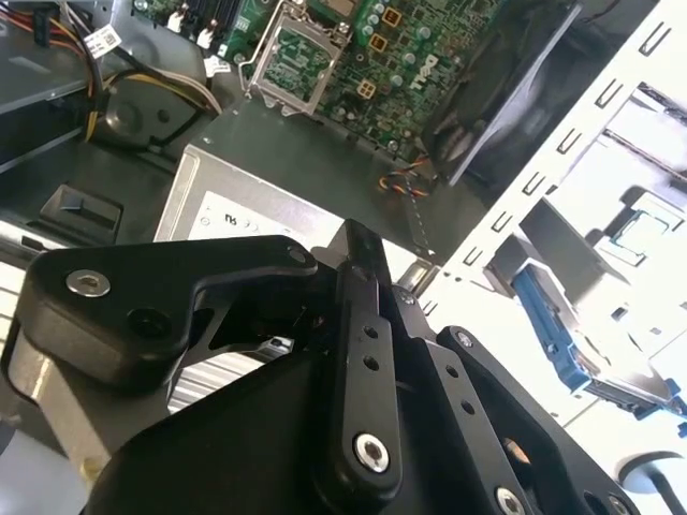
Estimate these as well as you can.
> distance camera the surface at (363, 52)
~30.5 centimeters
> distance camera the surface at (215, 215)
~21.8 centimeters
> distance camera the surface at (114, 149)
~34.8 centimeters
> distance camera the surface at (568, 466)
~8.0 centimeters
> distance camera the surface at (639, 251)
~38.6 centimeters
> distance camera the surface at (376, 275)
~12.7 centimeters
